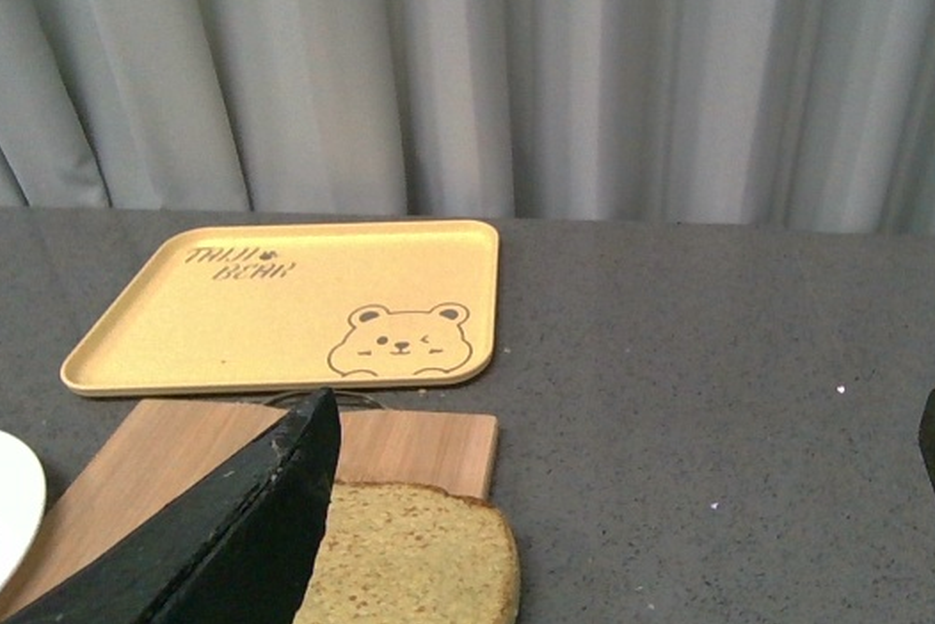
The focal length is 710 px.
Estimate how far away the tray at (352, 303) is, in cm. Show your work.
Actual span ~ 31.7 cm
Opposite edges: (105, 313), (494, 301)
Span in the image = sqrt((494 - 105)**2 + (313 - 301)**2) = 389 px
Depth = focal length * actual span / span in the image = 710 * 31.7 / 389 = 57.9 cm
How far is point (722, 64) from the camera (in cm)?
65.3
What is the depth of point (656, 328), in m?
0.567
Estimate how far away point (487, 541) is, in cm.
35.5
